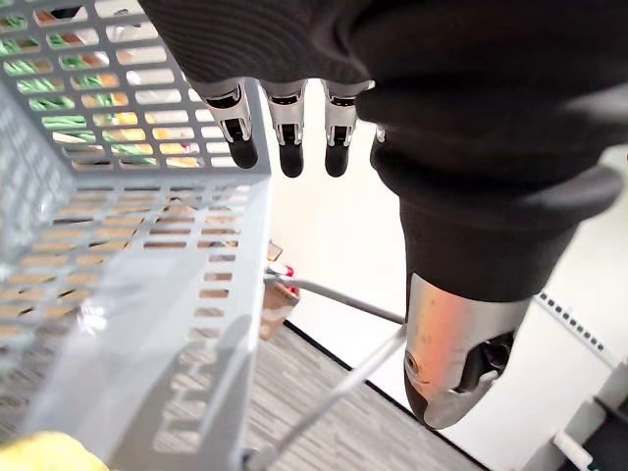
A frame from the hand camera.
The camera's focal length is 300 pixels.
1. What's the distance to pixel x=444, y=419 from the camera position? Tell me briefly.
Maybe 13.4 cm.
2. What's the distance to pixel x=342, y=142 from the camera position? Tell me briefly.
Maybe 18.8 cm.
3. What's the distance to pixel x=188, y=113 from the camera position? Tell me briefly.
Maybe 25.5 cm.
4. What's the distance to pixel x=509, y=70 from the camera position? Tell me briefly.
Maybe 5.0 cm.
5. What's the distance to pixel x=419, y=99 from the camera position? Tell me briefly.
Maybe 5.9 cm.
